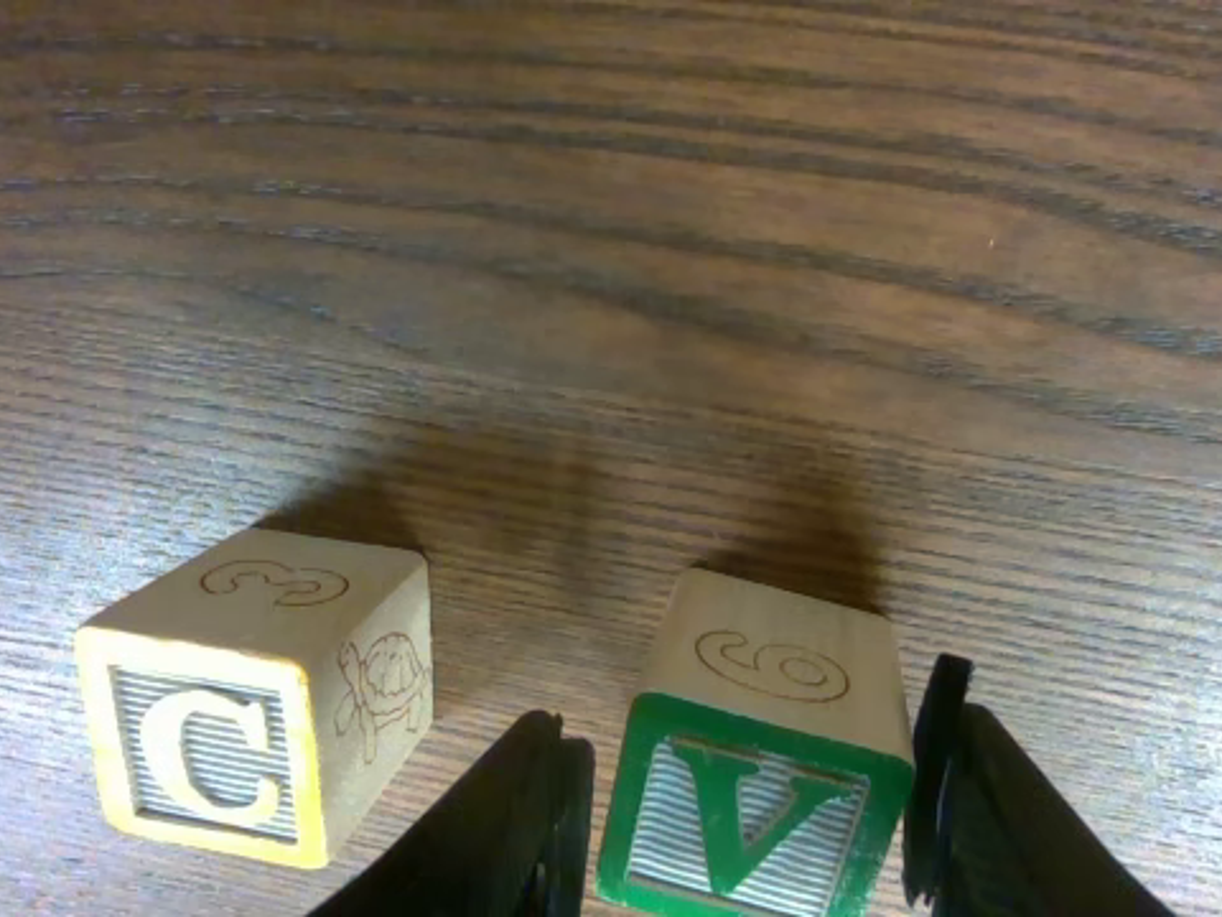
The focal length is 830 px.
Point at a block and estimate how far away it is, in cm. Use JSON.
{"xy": [258, 686], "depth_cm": 9.3}
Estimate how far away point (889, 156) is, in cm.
9.4
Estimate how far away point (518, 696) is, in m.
0.124
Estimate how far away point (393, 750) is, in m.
0.113
